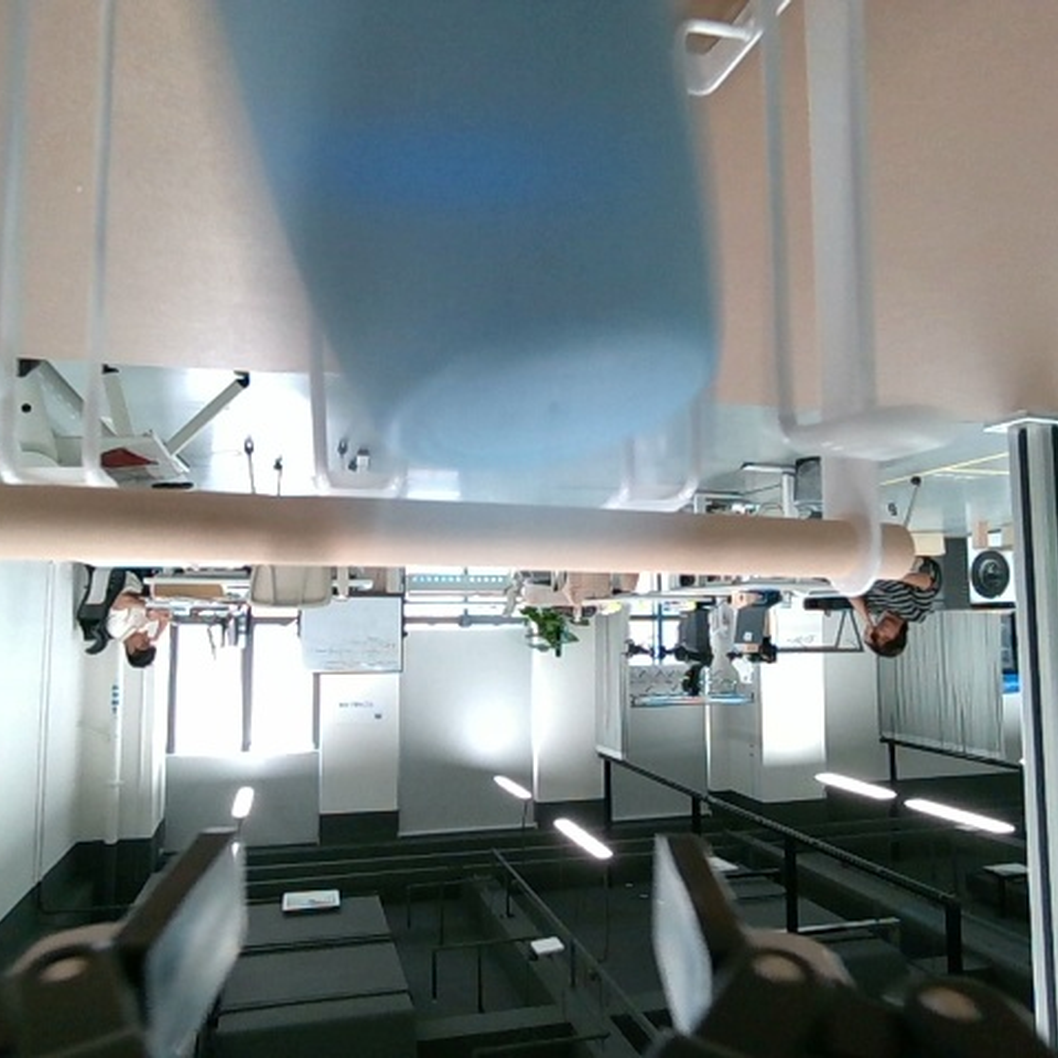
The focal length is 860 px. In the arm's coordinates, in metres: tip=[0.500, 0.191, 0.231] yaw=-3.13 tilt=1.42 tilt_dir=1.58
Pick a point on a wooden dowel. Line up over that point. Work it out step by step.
Wooden dowel: pixel (322, 523)
Where the gripper would land: (451, 546)
Error right in the picture ≈ -0.023 m
Error up in the picture ≈ 0.012 m
Picture right, in the arm's axes = (cos(yaw), sin(yaw)) = (cos(-3.13), sin(-3.13)) = (-1.000, -0.012)
Picture up, in the arm's axes = (-sin(yaw), cos(yaw)) = (0.012, -1.000)
Move = error right * picture right + error up * picture up = -0.023 * (-1.000, -0.012) + 0.012 * (0.012, -1.000) = (0.023, -0.012) m
New position = tip + move = (0.500, 0.191) + (0.023, -0.012) = (0.523, 0.179) m
Distance to move = sqrt(0.023^2 + (-0.012)^2) = 0.026 m
Lined up already (within 0.02 m)? 0.026 >= 0.02, so no
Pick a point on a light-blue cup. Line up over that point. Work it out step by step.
Light-blue cup: pixel (477, 223)
Where the gripper would land: (451, 546)
Error right in the picture ≈ 0.007 m
Error up in the picture ≈ 0.059 m
Picture right, in the arm's axes = (cos(yaw), sin(yaw)) = (cos(-3.13), sin(-3.13)) = (-1.000, -0.012)
Picture up, in the arm's axes = (-sin(yaw), cos(yaw)) = (0.012, -1.000)
Move = error right * picture right + error up * picture up = 0.007 * (-1.000, -0.012) + 0.059 * (0.012, -1.000) = (-0.006, -0.059) m
New position = tip + move = (0.500, 0.191) + (-0.006, -0.059) = (0.494, 0.132) m
Distance to move = sqrt((-0.006)^2 + (-0.059)^2) = 0.059 m
Lined up already (within 0.02 m)? 0.059 >= 0.02, so no
